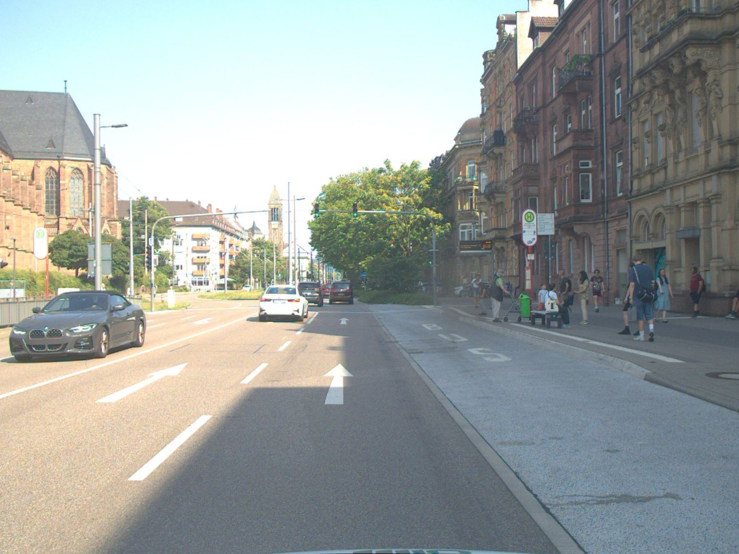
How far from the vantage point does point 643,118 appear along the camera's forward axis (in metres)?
32.9

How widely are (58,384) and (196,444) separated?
5294 mm

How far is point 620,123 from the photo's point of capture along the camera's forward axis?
116 feet

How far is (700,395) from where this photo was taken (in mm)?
9232

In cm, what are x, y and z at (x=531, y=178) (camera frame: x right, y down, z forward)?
(1074, -619, 4930)

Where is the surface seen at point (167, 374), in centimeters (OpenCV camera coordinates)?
(-349, 160, 1291)

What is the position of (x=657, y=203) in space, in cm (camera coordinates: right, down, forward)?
(1212, -293, 3135)

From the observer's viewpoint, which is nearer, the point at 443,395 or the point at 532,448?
the point at 532,448

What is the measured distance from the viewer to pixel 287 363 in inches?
582

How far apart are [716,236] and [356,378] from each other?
18163 millimetres

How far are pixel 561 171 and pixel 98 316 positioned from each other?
99.4ft

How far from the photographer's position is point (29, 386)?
11483 mm

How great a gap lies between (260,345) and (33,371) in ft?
20.8

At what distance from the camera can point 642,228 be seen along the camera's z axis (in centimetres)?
3361

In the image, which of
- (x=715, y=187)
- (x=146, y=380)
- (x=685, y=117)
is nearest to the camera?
(x=146, y=380)

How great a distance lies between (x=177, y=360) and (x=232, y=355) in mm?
1398

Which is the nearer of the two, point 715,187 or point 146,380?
point 146,380

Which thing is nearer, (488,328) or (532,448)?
(532,448)

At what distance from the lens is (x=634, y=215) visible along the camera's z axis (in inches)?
1329

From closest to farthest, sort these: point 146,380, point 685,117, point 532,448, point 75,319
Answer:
1. point 532,448
2. point 146,380
3. point 75,319
4. point 685,117

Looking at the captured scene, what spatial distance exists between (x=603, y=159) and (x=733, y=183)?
12711 mm

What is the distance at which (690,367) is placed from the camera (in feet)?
36.9

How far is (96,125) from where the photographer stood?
34.0m
